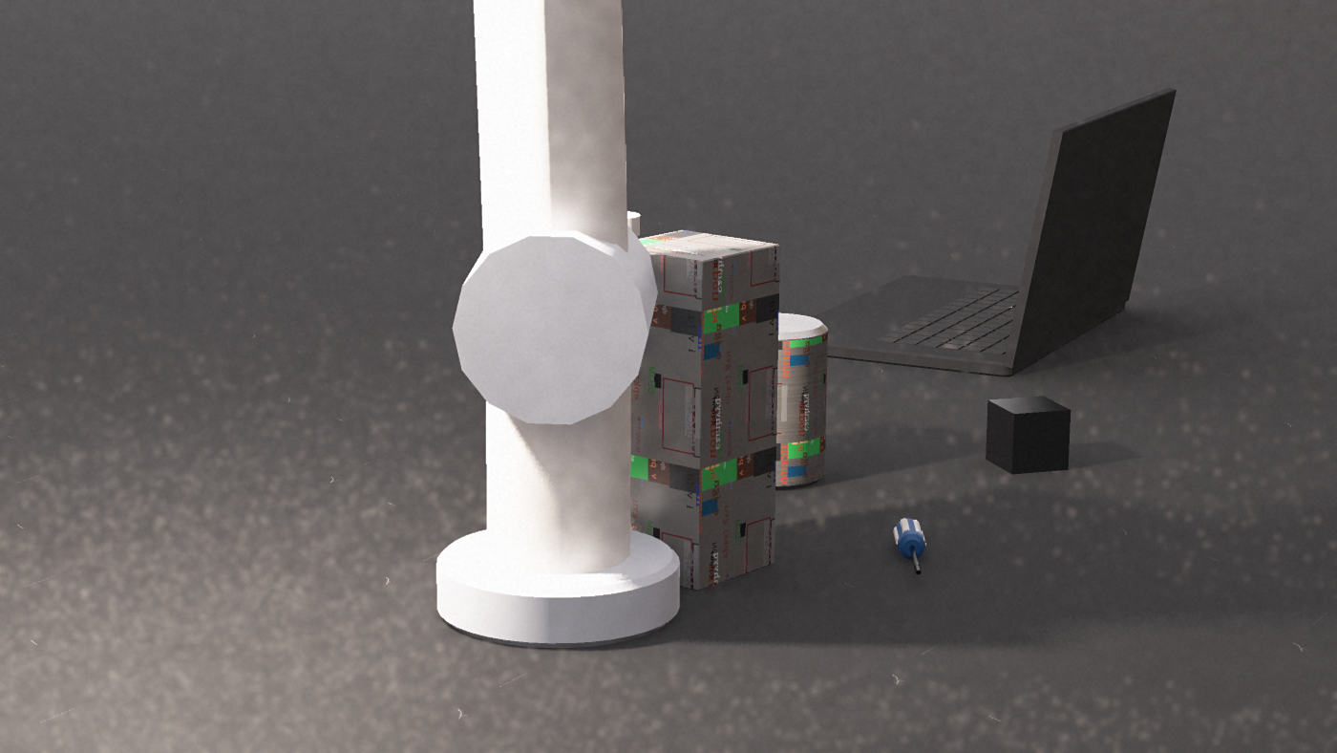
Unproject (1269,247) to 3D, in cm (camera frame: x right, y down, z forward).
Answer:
(61.6, -13.3, 281.2)

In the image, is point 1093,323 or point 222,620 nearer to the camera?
point 222,620

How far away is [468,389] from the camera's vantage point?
2.157 metres

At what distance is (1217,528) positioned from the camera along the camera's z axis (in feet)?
5.871

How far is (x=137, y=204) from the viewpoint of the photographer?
3007 millimetres

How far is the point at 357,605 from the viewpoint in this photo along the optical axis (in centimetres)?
161.3

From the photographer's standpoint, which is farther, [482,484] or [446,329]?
[446,329]

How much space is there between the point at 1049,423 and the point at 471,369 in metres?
0.553

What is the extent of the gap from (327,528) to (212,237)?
109.4 centimetres

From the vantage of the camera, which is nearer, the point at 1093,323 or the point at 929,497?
the point at 929,497

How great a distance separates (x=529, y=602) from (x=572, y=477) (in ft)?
0.245

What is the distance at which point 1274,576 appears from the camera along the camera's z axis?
5.534ft

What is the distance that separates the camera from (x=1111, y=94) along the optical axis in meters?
4.054

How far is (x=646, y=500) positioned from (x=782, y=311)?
0.828 metres

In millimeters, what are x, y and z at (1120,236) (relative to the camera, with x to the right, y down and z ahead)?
(396, -122, 2400)

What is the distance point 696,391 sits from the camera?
5.316 ft

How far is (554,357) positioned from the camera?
1512mm
